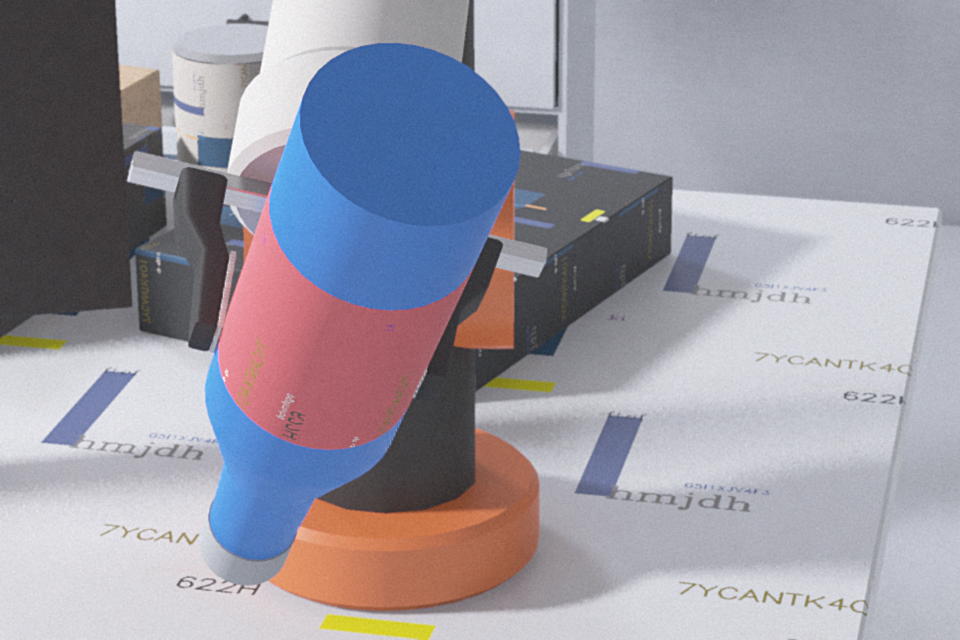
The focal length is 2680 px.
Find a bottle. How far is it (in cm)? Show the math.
Pixel: (348, 287)
Opposite edges: (238, 282), (433, 353)
Apparent span = sqrt((433 - 238)**2 + (353 - 282)**2) = 208 px
Actual span ~ 5.9 cm
Depth = focal length * actual span / apparent span = 2680 * 5.9 / 208 = 76.0 cm
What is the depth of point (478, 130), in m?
0.711
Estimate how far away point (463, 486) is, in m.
1.186
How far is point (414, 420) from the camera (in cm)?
115.5
